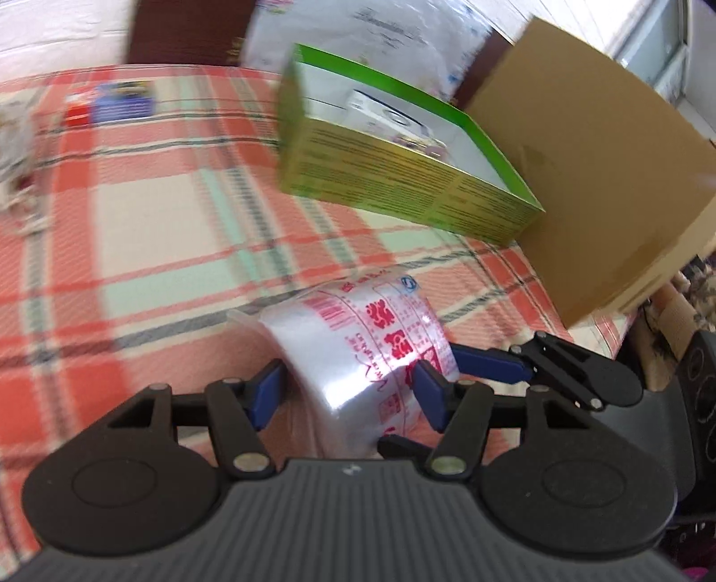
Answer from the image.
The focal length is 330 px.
Taking depth into account, point (157, 404) and the brown cardboard box near (595, 178) are 41.3 centimetres apart.
Seen from the camera, of the plaid tablecloth near (148, 215) and the open green box near (402, 178) the further one is the open green box.
The estimated depth of the brown cardboard box near (595, 178) from the camera is 28.1 centimetres.
Straight-line distance, the plaid tablecloth near (148, 215) to the open green box near (402, 178): 18.6 centimetres.
Out of point (177, 180) and point (95, 456), the one further from the camera is point (177, 180).
The range from the camera to point (252, 205) is 21.8 centimetres.
For point (355, 83) versus point (386, 39), closer to the camera is point (355, 83).
Point (149, 119) appears at a camera distance of 22.9 centimetres.
